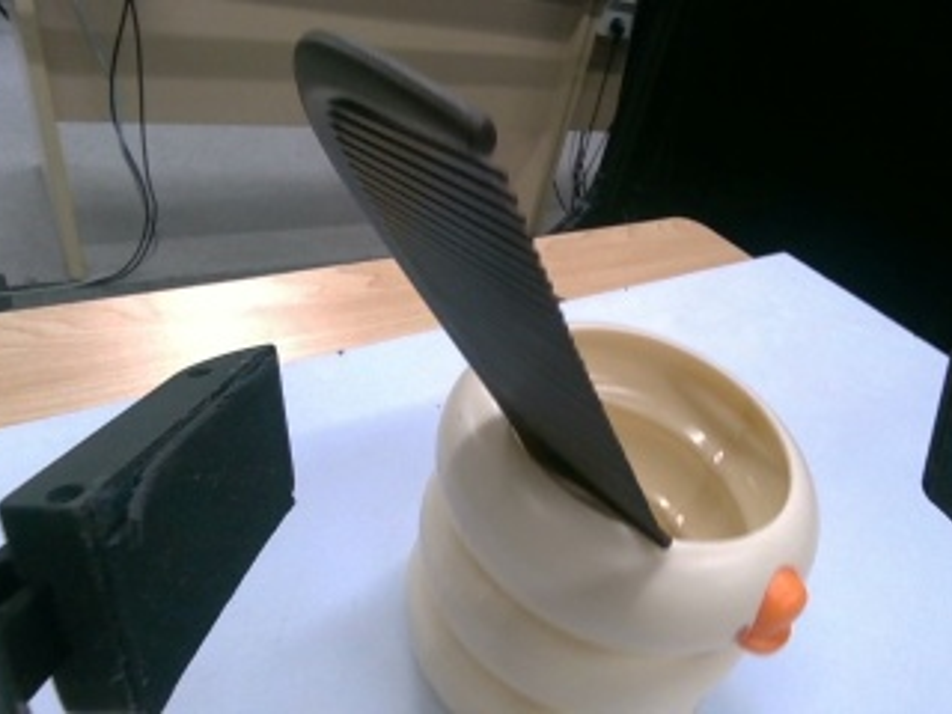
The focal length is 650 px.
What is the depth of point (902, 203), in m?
1.068
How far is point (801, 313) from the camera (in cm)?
46.0
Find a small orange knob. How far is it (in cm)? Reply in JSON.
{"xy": [769, 632], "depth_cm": 14.5}
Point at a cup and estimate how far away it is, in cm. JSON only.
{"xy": [572, 617], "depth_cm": 14.4}
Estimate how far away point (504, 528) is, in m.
0.144
